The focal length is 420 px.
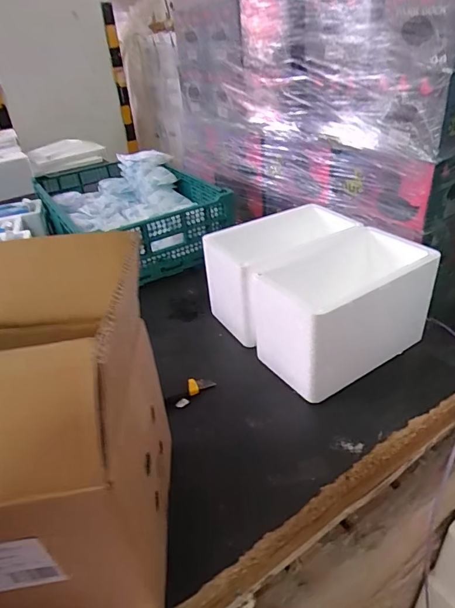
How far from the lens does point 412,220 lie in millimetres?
954

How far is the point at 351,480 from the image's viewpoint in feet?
1.911

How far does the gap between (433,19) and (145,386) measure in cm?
83.8

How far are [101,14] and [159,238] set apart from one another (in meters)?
2.014

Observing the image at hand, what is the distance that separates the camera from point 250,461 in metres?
0.621

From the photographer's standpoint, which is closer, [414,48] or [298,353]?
[298,353]

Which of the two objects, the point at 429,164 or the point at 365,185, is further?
the point at 365,185

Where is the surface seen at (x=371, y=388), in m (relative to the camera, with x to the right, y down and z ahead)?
(0.243, 0.141, 0.716)

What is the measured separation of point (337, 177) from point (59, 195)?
0.842 m

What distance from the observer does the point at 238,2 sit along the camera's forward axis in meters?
1.129

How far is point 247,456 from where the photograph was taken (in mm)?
630

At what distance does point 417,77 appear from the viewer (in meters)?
0.852

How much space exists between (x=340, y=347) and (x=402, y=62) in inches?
25.62

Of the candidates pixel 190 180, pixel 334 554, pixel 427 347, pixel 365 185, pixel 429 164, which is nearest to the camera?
pixel 334 554

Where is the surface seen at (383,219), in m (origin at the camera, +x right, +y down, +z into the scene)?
(0.371, -0.200, 1.011)

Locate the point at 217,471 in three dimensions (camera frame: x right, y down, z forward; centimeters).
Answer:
(-1.4, 24.1, 61.2)

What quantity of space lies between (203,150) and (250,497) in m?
1.272

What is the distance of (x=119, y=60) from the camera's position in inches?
100.05

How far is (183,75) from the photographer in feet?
4.859

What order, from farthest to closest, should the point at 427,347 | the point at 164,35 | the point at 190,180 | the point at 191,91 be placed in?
1. the point at 164,35
2. the point at 191,91
3. the point at 190,180
4. the point at 427,347

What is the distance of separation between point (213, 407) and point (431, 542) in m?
0.515

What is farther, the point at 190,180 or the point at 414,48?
the point at 190,180

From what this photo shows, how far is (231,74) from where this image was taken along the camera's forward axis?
1.278 meters
